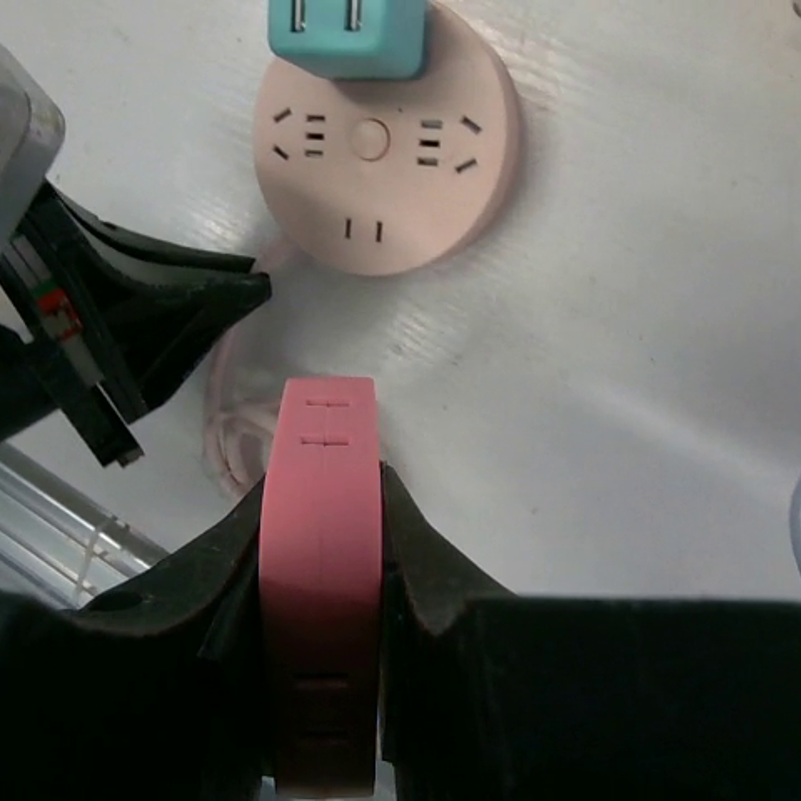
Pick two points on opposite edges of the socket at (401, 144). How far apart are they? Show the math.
Actual size: about 10.3 cm
Opposite edges: (262, 193), (519, 103)
Size in the image = sqrt((519 - 262)^2 + (193 - 103)^2) = 272 px
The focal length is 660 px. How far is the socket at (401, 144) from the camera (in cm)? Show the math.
Distance from the camera = focal length * actual size / size in the image = 660 * 10.3 / 272 = 25.0 cm
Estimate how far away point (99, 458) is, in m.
0.240
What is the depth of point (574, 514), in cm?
28.1
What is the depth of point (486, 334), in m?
0.274
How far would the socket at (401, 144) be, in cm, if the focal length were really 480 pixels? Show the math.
Distance from the camera = focal length * actual size / size in the image = 480 * 10.3 / 272 = 18.2 cm
